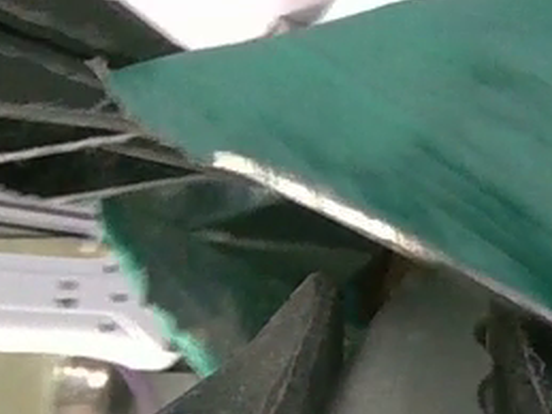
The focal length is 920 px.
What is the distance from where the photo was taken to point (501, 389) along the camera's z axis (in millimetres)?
104

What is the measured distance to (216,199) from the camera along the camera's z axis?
0.19 meters

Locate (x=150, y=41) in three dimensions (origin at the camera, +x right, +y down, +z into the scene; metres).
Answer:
(-0.023, -0.031, 0.178)

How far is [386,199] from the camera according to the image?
109mm

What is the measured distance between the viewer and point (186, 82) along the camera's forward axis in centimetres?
13.2

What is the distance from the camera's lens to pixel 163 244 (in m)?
0.19

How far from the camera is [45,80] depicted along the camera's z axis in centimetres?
17.4

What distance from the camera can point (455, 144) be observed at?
11.3 centimetres

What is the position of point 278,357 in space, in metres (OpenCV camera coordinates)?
(0.001, 0.017, 0.105)

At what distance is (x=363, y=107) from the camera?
0.390 feet

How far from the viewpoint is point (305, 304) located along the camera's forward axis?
0.413 ft

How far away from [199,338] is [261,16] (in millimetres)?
696

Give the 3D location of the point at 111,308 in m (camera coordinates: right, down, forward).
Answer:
(-0.091, 0.057, 0.545)
